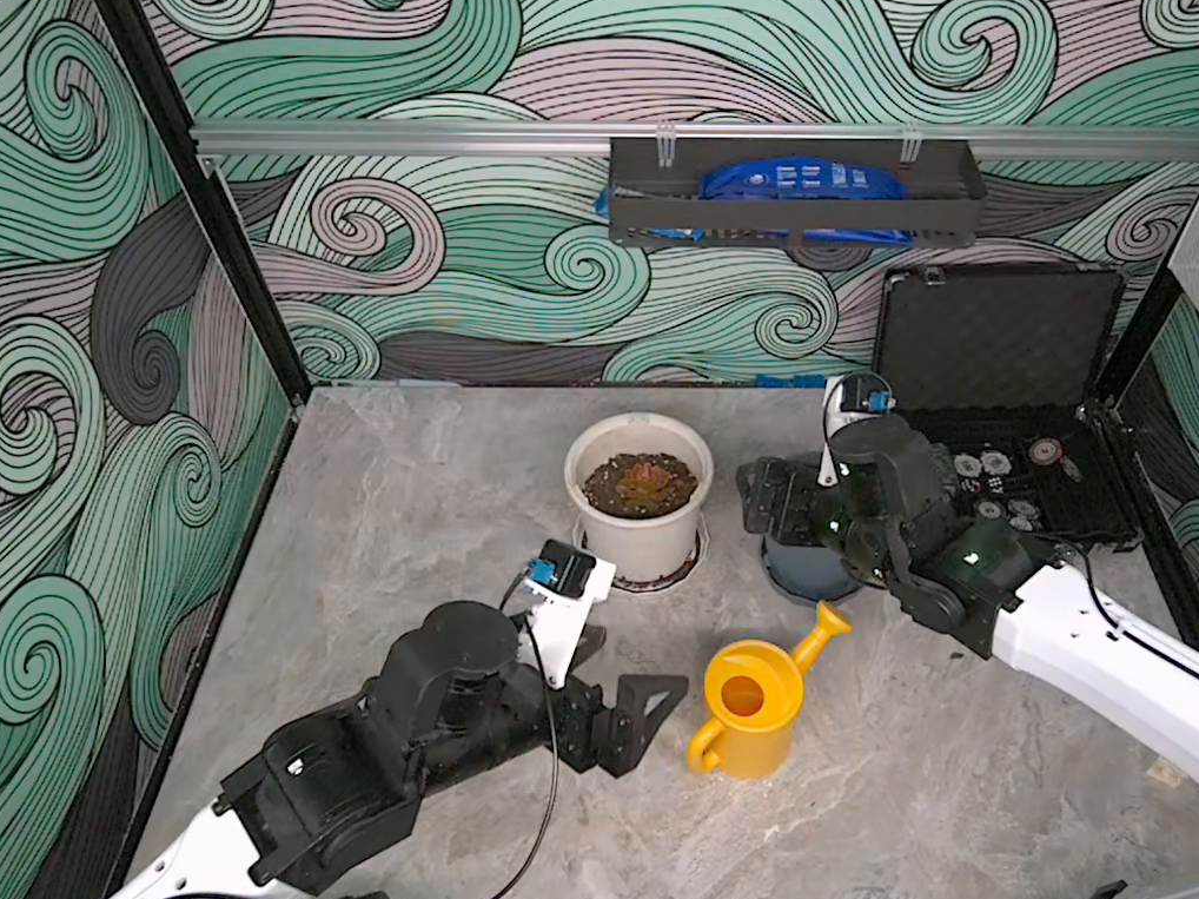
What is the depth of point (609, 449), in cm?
102.3
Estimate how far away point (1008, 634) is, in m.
0.531
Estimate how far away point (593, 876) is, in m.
0.814
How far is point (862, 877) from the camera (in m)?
0.816
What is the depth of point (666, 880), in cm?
81.4
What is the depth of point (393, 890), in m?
0.814
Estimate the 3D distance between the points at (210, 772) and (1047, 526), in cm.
98.4
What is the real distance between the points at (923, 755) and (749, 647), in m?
0.229
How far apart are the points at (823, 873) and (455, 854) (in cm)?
35.6
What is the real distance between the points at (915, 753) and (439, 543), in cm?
60.4
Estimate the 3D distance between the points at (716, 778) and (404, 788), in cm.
45.4
